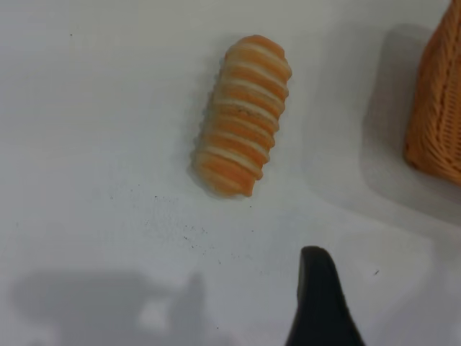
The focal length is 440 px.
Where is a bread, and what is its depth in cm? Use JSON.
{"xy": [243, 135], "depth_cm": 32.1}
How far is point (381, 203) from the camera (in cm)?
36.3
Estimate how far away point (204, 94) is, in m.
0.369
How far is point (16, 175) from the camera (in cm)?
32.1
